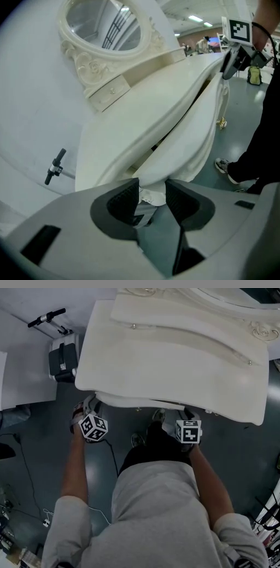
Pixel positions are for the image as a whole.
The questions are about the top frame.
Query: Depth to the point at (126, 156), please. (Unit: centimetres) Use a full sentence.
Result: The z-distance from the camera to the point at (126, 156) is 9.9 cm.
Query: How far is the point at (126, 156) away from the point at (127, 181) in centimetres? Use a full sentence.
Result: The straight-line distance between the point at (126, 156) and the point at (127, 181) is 2.9 cm.
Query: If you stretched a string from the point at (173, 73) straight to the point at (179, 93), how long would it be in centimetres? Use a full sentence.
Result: The distance of the point at (173, 73) from the point at (179, 93) is about 18.6 cm.
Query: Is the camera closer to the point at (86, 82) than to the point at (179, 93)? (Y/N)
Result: N
